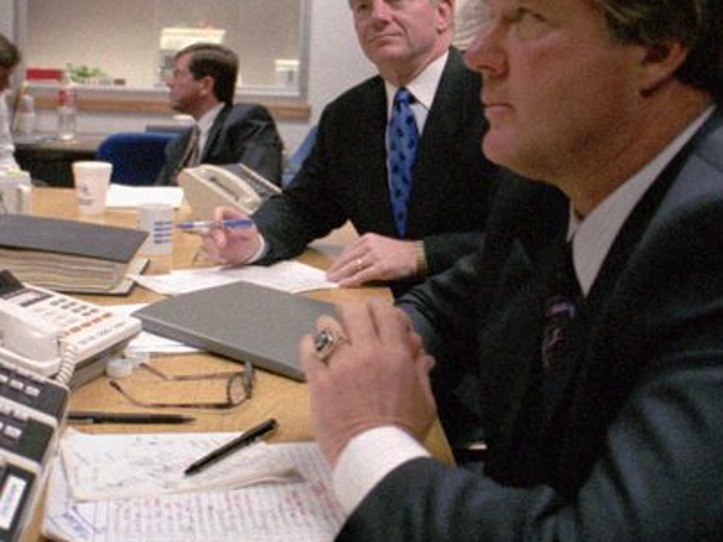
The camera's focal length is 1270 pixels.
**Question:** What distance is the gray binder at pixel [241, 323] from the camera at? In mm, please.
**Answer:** About 1298 millimetres.

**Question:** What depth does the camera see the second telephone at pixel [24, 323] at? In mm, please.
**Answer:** Roughly 1092 millimetres.

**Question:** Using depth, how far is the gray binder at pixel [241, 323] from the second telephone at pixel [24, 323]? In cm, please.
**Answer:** The distance is about 27.7 centimetres.

